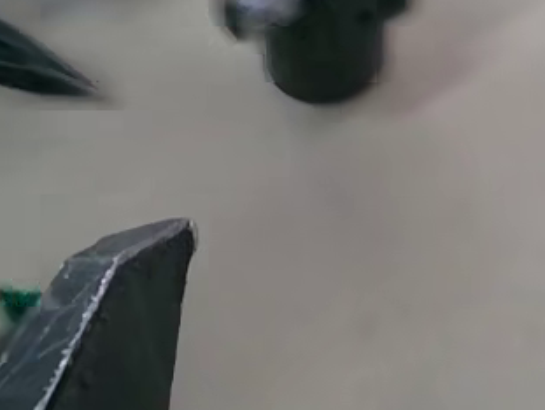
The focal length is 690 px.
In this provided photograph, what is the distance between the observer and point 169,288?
0.095 meters

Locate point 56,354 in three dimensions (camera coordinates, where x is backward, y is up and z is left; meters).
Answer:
(-0.068, -0.014, 0.020)

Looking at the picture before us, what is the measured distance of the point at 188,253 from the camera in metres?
0.105

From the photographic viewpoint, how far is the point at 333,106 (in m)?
0.240

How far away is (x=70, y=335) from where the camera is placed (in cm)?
7.0

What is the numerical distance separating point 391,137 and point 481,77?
0.043 m

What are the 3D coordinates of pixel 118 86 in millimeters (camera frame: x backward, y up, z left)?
(-253, 43, 54)

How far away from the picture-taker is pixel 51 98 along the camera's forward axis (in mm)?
252

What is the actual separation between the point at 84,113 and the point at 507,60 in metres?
0.153

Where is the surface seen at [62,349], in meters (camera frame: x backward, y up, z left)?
(-0.068, -0.013, 0.019)

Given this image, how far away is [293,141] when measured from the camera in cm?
23.5

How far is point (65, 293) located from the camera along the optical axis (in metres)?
0.075

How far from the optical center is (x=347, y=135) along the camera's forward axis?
234mm

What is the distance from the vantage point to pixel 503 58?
24.3 centimetres
